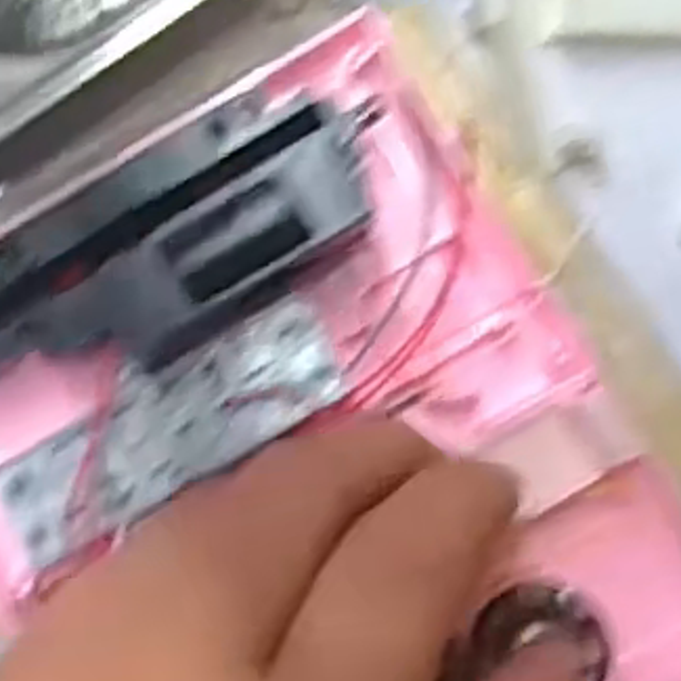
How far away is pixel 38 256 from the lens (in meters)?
0.250

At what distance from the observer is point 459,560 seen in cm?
20.0

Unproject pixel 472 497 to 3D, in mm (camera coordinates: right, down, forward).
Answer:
(22, 26, 213)

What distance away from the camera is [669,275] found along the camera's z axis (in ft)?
0.975

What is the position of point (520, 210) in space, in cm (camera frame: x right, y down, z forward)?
(3.8, -2.8, 26.3)

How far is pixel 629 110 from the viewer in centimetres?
29.8

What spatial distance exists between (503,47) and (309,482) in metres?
0.139

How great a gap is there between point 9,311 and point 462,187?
0.317 feet

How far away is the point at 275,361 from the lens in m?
0.260

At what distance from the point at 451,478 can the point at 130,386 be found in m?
0.077

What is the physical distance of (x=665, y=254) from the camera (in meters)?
0.297

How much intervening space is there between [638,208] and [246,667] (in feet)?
0.533

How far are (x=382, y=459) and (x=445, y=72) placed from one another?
0.302 ft

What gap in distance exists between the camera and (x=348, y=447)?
0.214 metres

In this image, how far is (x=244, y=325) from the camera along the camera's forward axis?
0.257 meters

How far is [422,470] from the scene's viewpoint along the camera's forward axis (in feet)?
0.710

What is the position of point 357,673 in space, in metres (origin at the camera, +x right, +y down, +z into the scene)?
(0.002, 0.048, 0.183)
